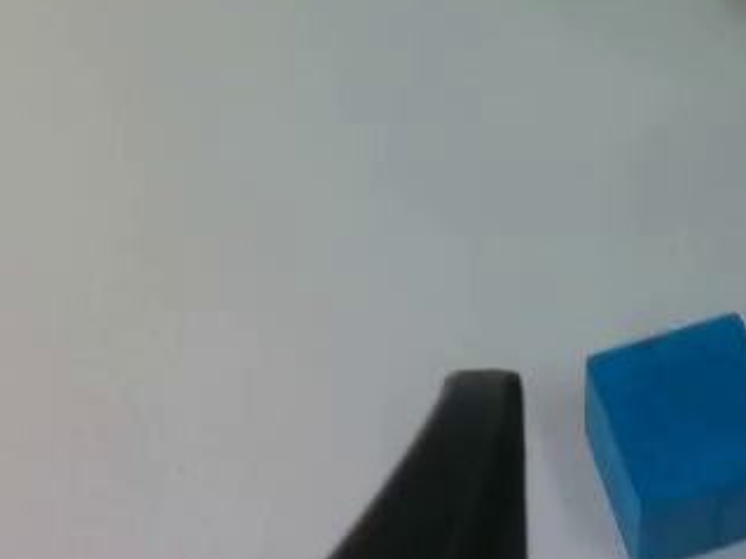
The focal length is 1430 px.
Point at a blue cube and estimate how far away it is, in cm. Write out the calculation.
Location: (695, 438)
Edge pixels: (656, 334), (729, 544)
Span in the image = sqrt((729 - 656)^2 + (544 - 334)^2) = 222 px
True span: about 6.5 cm
Distance from the camera = focal length * true span / span in the image = 1430 * 6.5 / 222 = 41.9 cm
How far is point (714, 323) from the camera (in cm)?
42.7
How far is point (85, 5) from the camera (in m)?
0.58
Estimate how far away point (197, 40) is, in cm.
56.5
